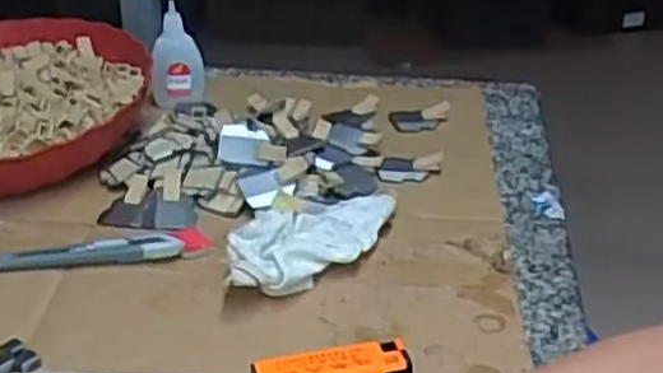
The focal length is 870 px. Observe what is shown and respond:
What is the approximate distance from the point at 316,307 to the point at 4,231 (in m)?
0.224

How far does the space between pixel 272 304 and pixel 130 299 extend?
8.3cm

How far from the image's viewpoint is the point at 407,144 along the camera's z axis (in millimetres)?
684

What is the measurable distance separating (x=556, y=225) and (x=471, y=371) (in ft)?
0.572

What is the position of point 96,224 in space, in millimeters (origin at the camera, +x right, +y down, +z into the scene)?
(-159, 26, 586)

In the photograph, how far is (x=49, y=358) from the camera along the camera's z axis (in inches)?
18.27

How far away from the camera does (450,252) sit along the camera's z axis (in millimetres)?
557

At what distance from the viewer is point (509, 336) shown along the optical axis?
19.28 inches

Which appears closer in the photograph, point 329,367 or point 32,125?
point 329,367

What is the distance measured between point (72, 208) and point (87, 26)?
211mm

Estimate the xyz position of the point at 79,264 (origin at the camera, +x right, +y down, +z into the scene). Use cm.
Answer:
(-15.4, 4.8, 53.1)

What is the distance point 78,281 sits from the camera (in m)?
0.520

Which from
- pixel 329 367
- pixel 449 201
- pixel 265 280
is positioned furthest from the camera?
pixel 449 201

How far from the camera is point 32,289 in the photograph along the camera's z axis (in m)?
0.510

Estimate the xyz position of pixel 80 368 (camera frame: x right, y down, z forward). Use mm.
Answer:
(-132, 96, 460)

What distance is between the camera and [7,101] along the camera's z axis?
2.175 ft

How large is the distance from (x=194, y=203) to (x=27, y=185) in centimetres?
11.6

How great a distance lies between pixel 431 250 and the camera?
56.1 cm

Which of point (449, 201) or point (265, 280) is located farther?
point (449, 201)

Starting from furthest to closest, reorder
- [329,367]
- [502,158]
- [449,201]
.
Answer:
[502,158]
[449,201]
[329,367]

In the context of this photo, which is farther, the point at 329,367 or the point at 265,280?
the point at 265,280

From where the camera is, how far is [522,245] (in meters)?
0.585

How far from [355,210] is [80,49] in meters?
0.322
